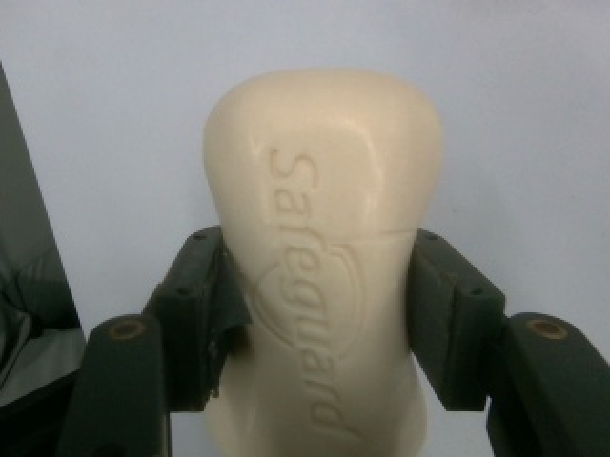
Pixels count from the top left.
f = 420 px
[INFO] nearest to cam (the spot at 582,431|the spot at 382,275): the spot at 582,431
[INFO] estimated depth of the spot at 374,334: 8 cm
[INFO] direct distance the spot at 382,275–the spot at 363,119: 3 cm
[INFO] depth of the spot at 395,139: 8 cm
